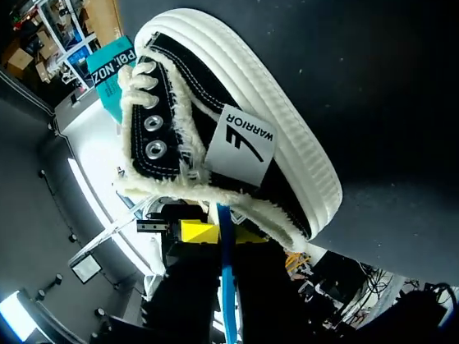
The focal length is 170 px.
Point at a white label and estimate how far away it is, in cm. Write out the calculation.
Position in the image: (242, 144)
Edges: (231, 177), (253, 116)
Size in pixels = √((253 - 231)² + (177 - 116)²) = 65 px
Real size ≈ 3.8 cm
Depth = focal length · real size / size in pixels = 170 · 3.8 / 65 = 9.9 cm
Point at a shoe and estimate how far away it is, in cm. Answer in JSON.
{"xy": [197, 68], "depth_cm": 10.3}
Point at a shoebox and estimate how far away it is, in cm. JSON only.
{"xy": [103, 64], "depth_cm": 34.2}
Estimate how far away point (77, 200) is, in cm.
220.5
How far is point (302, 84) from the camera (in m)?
0.089
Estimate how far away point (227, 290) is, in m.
0.089
